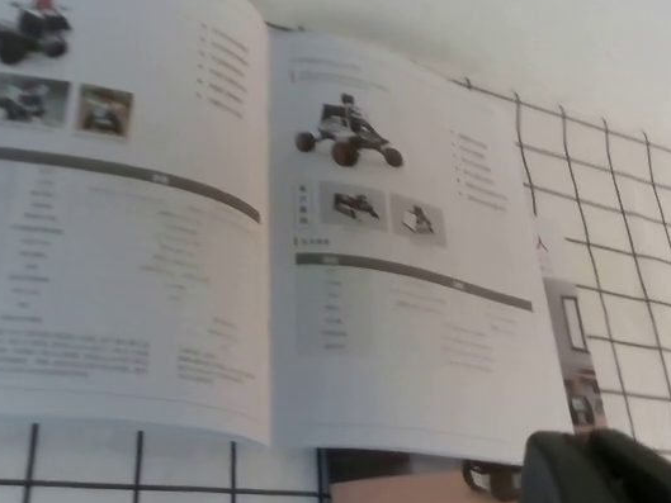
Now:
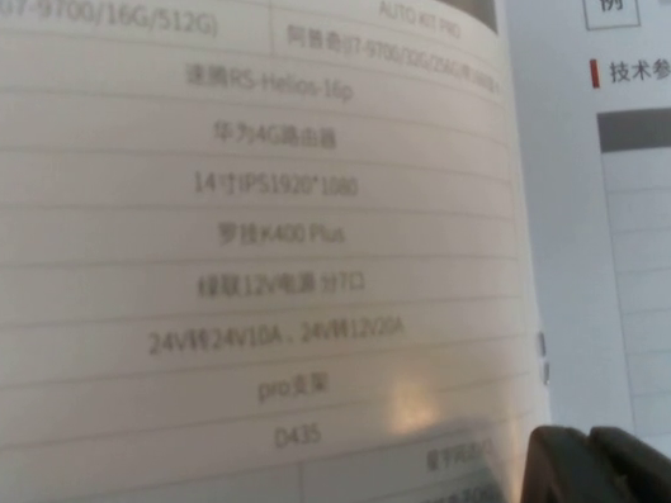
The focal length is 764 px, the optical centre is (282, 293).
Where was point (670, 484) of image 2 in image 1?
on the gripper
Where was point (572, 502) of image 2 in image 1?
on the gripper
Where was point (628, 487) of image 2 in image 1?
on the gripper
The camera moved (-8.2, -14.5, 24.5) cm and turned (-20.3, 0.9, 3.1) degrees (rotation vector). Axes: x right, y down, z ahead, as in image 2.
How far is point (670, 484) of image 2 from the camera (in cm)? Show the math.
Match in image 1: it moves with the camera, so can't triangulate
Depth ≈ 9.2 cm
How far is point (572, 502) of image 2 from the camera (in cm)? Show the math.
Match in image 1: it moves with the camera, so can't triangulate
Depth ≈ 8.8 cm
